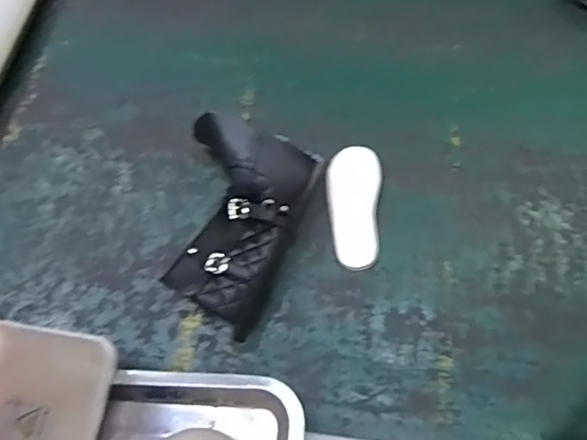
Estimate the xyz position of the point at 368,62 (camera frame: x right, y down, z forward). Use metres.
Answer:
(0.099, -0.205, 0.663)

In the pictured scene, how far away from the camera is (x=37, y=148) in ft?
2.143

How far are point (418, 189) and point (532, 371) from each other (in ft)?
0.748

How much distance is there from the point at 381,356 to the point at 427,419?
7.3 centimetres

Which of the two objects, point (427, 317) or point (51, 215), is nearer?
point (427, 317)

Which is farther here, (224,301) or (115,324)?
(115,324)

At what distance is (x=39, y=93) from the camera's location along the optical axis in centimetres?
68.8

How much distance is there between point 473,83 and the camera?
0.636 m

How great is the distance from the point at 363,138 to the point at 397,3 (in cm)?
21.9

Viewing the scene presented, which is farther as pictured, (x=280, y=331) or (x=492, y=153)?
(x=492, y=153)

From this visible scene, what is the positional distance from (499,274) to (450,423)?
0.535 ft

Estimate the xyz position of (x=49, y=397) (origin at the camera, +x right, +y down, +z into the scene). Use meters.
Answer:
(-0.169, 0.125, 0.396)

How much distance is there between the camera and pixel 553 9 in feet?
2.177

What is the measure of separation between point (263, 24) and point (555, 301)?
1.626ft

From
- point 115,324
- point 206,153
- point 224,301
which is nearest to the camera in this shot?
point 224,301

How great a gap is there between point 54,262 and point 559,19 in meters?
0.689

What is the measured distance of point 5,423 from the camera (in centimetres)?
35.2

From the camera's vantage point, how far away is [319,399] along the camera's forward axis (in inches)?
20.09

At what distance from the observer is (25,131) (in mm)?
665

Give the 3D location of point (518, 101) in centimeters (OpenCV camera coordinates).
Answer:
(28.4, -14.9, 62.1)

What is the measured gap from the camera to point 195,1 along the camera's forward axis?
0.726m

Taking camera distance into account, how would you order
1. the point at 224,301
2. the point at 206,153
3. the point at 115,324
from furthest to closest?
the point at 206,153 → the point at 115,324 → the point at 224,301

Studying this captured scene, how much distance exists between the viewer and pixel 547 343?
1.676 ft
